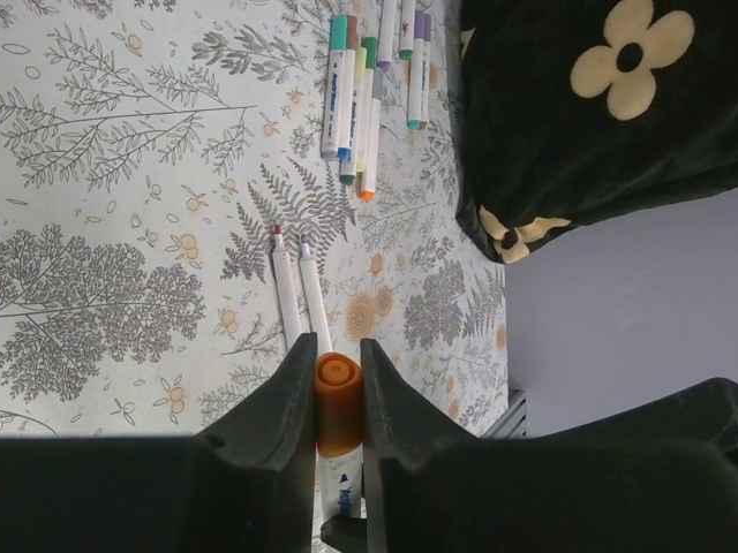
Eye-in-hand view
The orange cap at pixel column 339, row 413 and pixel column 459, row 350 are 53.8 cm apart.
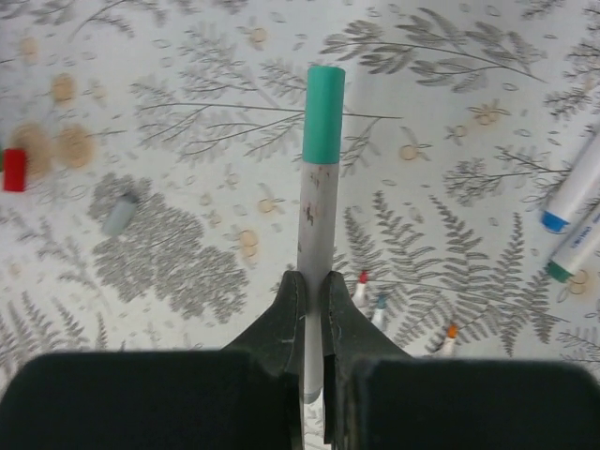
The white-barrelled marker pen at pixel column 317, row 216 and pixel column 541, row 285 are 14.2 cm apart.
